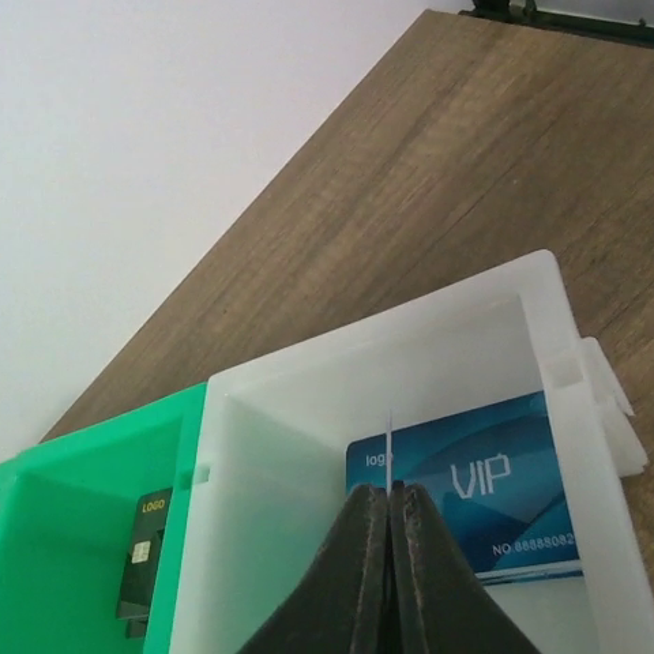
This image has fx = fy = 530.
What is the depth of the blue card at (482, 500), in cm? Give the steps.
Real size ≈ 5.6 cm
Edge pixels: (463, 413), (500, 582)
Size in pixels = sqrt((500 - 463)^2 + (582 - 413)^2) = 173 px
Distance = focal length * real size / size in pixels = 530 * 5.6 / 173 = 17.2 cm
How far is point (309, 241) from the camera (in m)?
0.325
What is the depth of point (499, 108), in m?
0.287
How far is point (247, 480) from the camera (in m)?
0.169
